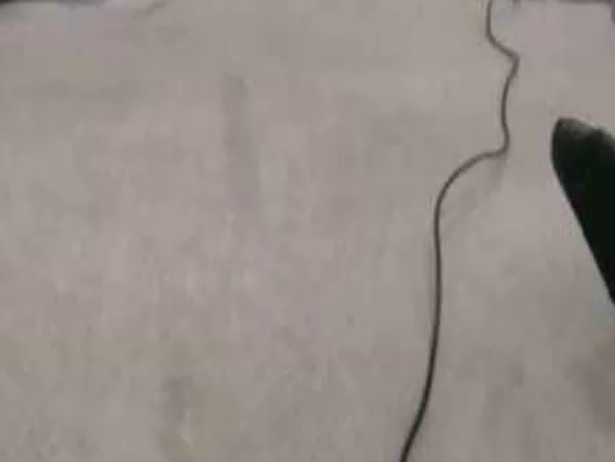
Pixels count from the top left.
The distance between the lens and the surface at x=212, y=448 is 70 centimetres.
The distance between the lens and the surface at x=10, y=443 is 67 centimetres.
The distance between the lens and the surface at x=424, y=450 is 73 centimetres.
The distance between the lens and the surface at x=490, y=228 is 103 centimetres.
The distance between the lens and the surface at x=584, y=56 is 149 centimetres.
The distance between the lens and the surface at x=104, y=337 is 78 centimetres.
